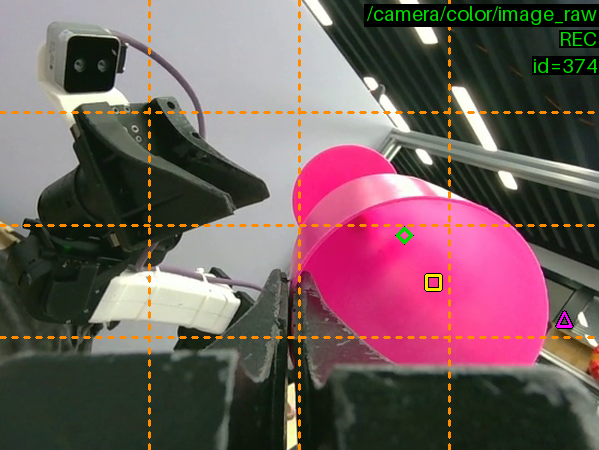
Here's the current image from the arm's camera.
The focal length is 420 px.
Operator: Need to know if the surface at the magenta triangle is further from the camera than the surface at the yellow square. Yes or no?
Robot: Yes
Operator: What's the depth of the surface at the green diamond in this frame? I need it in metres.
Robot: 0.172 meters
